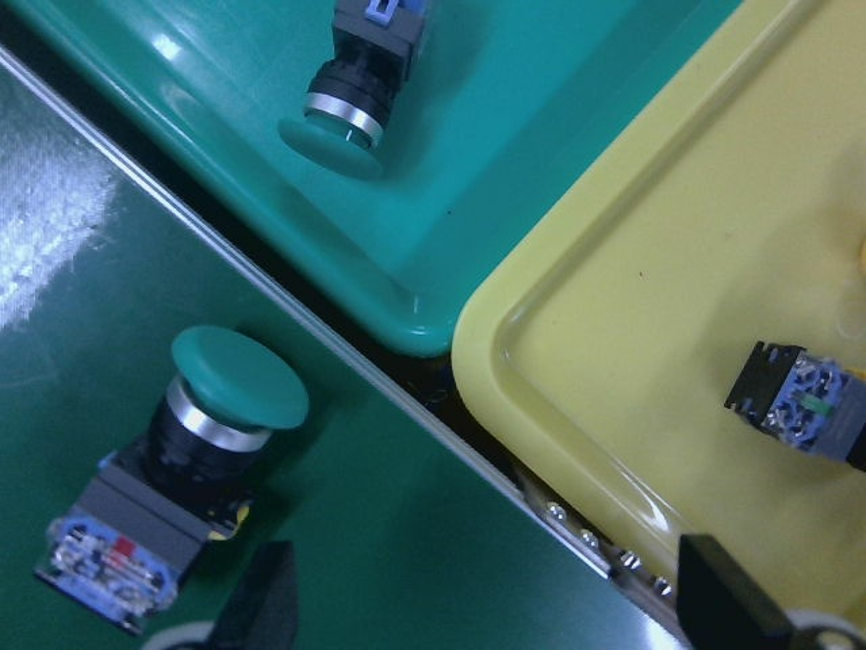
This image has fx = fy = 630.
Gripper needs to face the green button at (245, 386). What's the shift across and up/down?
A: left by 6.1 centimeters; up by 4.1 centimeters
B: right by 6.1 centimeters; down by 4.1 centimeters
C: right by 6.1 centimeters; up by 4.1 centimeters
D: left by 6.1 centimeters; down by 4.1 centimeters
Answer:
A
Moving forward 1.9 centimeters along where it's aimed, does the hand stay short of the green button at (245, 386)?
A: No
B: Yes
Answer:
A
